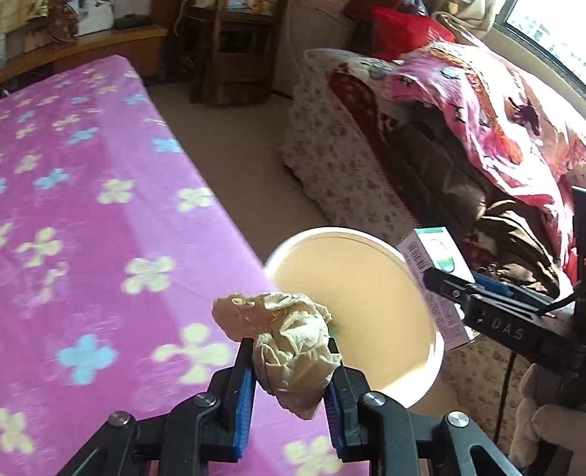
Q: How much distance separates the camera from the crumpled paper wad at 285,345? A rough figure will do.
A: 0.10 m.
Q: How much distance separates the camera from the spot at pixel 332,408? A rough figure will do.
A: 0.08 m.
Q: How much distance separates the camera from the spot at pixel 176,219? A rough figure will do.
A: 0.24 m.
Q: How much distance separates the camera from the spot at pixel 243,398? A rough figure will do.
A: 0.08 m.
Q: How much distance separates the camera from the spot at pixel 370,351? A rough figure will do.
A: 0.49 m.
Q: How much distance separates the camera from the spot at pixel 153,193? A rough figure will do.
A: 0.25 m.
